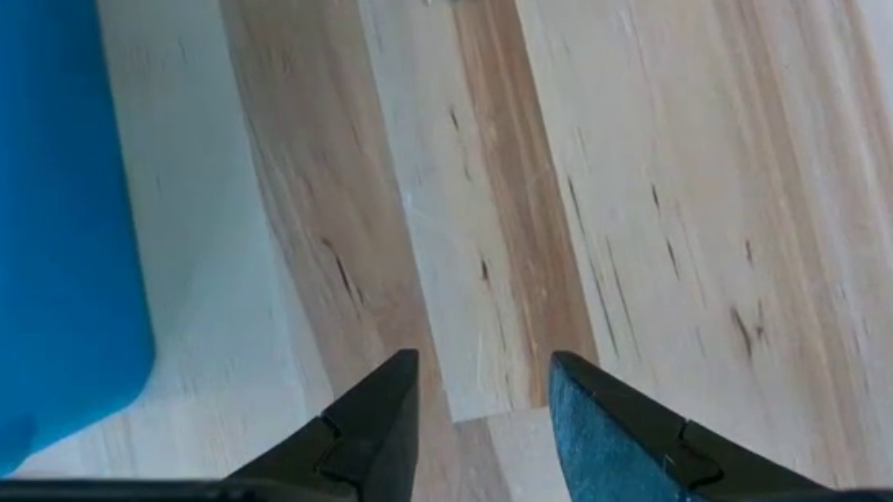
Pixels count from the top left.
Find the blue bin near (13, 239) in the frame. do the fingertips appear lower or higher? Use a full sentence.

The fingertips are lower in the frame.

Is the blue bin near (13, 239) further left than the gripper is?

Yep.

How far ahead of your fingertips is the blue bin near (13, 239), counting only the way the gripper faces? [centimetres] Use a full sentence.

In the gripper's forward direction, the gap from the tips to the blue bin near (13, 239) measures 3 cm.

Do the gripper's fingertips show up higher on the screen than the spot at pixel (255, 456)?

Yep.

